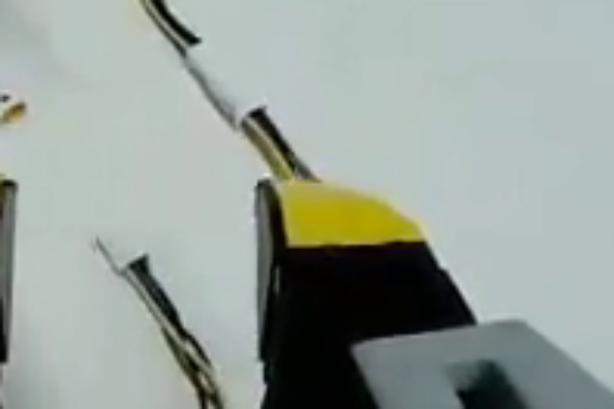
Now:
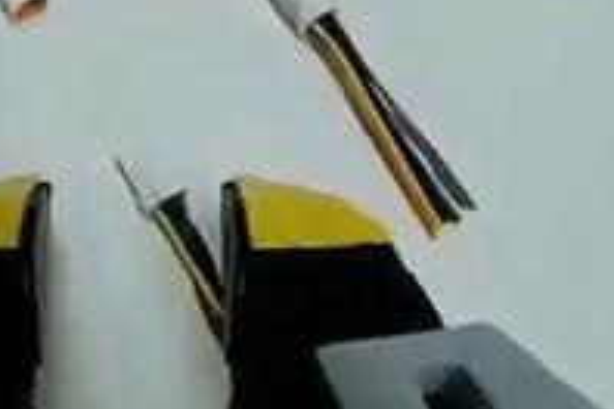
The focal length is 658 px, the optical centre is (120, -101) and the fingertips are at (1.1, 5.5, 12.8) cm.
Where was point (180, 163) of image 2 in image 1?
[144, 236]
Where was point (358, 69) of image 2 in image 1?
[286, 156]
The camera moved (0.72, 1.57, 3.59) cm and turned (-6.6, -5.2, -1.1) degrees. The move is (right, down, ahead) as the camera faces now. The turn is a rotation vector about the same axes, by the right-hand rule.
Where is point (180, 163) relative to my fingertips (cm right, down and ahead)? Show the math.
In image 1: (144, 236)
Lens distortion: too large to triangulate
Estimated depth ≈ 14.7 cm
Right of the camera ≈ 1.4 cm
Down from the camera ≈ 6.3 cm
Offset = (right, down, depth) - fingertips = (1.4, 6.3, 14.7) - (1.1, 5.5, 12.8) = (0.3, 0.8, 1.9) cm
If I closed now, would that point be between the fingertips? no
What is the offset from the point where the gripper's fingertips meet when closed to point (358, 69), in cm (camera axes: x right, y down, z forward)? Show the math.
In image 1: (286, 156)
Lens distortion: too large to triangulate
Estimated depth ≈ 16.0 cm
Right of the camera ≈ 6.2 cm
Down from the camera ≈ 4.4 cm
Offset = (right, down, depth) - fingertips = (6.2, 4.4, 16.0) - (1.1, 5.5, 12.8) = (5.1, -1.1, 3.2) cm
If I closed now, would that point be between the fingertips? no
